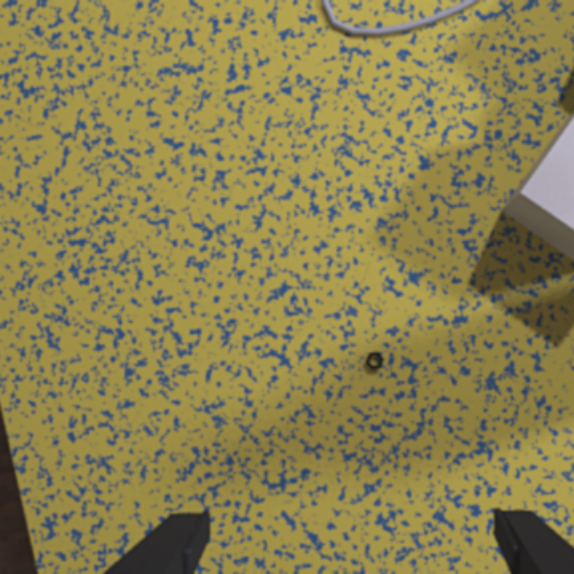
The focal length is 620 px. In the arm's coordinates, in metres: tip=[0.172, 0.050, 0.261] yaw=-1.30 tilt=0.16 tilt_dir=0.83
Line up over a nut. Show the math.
Nut: at (380, 364)
Where the gripper would land: (387, 374)
Error right in the image: about -0.003 m
Error up in the image: about 0.006 m
Image right, in the arm's axes = (cos(yaw), sin(yaw)) = (cos(-1.30), sin(-1.30)) = (0.267, -0.964)
Image up, in the arm's axes = (-sin(yaw), cos(yaw)) = (0.964, 0.267)
Move = error right * image right + error up * image up = -0.003 * (0.267, -0.964) + 0.006 * (0.964, 0.267) = (0.005, 0.004) m
New position = tip + move = (0.172, 0.050) + (0.005, 0.004) = (0.177, 0.054) m
Length of the move = sqrt(0.005^2 + 0.004^2) = 0.006 m
Lined up already (within 0.02 m)? 0.006 < 0.02, so yes
